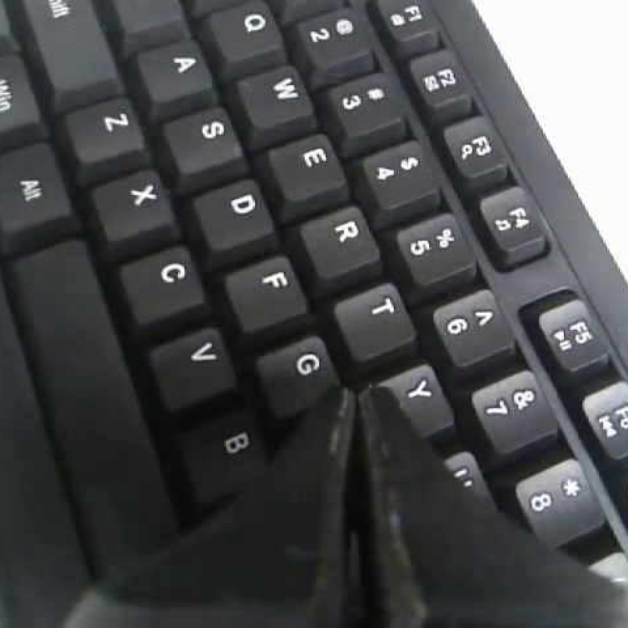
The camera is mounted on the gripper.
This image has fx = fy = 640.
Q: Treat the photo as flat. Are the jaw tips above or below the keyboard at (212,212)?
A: The jaw tips appear below the keyboard at (212,212) in the photo.
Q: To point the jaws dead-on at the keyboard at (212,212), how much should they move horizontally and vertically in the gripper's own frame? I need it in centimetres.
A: The gripper should go 3.0 cm left and 4.0 cm up.
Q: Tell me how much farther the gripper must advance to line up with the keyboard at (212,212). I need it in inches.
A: Close to 1.4 in.
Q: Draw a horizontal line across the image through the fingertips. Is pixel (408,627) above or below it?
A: Pixel (408,627) appears below the fingertips in the image.
